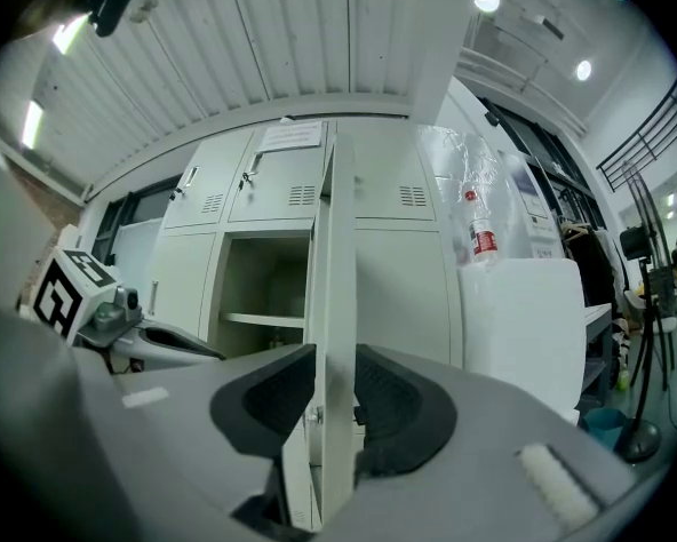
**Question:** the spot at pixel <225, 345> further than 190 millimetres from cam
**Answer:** yep

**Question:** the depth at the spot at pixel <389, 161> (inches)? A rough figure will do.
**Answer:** 17 inches

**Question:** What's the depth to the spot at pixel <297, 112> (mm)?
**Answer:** 1090 millimetres

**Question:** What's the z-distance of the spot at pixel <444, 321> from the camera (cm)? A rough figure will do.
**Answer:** 33 centimetres

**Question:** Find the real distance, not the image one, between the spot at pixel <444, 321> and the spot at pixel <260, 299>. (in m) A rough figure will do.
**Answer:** 0.62 metres

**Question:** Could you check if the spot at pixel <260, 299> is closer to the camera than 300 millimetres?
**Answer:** nope

